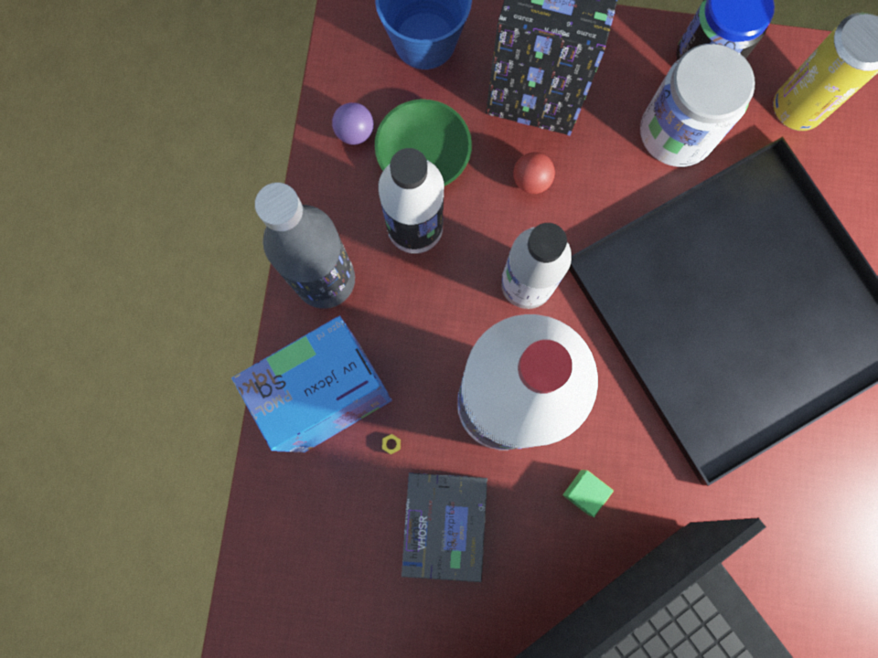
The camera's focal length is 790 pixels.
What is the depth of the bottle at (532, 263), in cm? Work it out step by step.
Real size ≈ 4.8 cm
Opposite edges: (510, 252), (561, 278)
Apparent size = √((561 - 510)² + (278 - 252)²) = 57 px
Distance from the camera = focal length × real size / apparent size = 790 × 4.8 / 57 = 66.5 cm
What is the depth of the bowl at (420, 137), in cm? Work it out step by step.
Real size ≈ 9.3 cm
Opposite edges: (379, 127), (470, 151)
Apparent size = √((470 - 379)² + (151 - 127)²) = 94 px
Distance from the camera = focal length × real size / apparent size = 790 × 9.3 / 94 = 78.2 cm
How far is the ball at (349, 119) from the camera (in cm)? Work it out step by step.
Real size ≈ 3.8 cm
Opposite edges: (338, 108), (366, 137)
Apparent size = √((366 - 338)² + (137 - 108)²) = 40 px
Distance from the camera = focal length × real size / apparent size = 790 × 3.8 / 40 = 75.0 cm
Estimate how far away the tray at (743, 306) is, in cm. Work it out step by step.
Real size ≈ 25.2 cm
Opposite edges: (676, 196), (813, 422)
Apparent size = √((813 - 676)² + (422 - 196)²) = 264 px
Distance from the camera = focal length × real size / apparent size = 790 × 25.2 / 264 = 75.4 cm
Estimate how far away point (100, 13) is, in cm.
169.8
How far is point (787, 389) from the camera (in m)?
0.757
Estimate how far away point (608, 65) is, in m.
0.814
